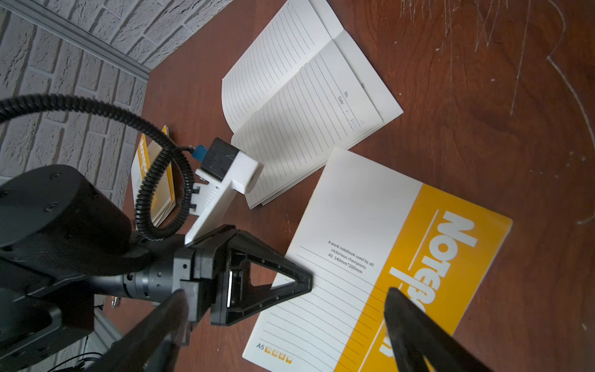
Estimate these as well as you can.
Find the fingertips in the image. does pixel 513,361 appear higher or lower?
lower
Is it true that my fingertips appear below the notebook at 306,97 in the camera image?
yes
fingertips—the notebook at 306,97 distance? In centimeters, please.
23.7
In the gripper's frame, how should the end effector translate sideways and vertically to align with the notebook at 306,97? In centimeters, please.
right by 2.1; up by 6.0
